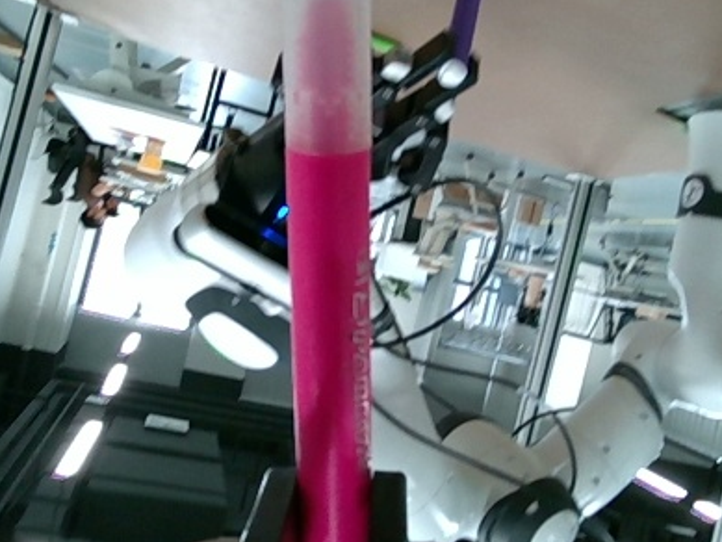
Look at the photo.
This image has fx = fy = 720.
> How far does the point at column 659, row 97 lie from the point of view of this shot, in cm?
Looks like 95 centimetres.
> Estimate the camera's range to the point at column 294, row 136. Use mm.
Somewhere near 123 millimetres.
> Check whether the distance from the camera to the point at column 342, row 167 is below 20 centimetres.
Yep
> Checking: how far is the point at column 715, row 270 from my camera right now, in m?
Depth: 0.92 metres.
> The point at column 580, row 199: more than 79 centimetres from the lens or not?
Yep
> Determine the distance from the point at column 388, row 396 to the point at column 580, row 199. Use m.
1.15 metres
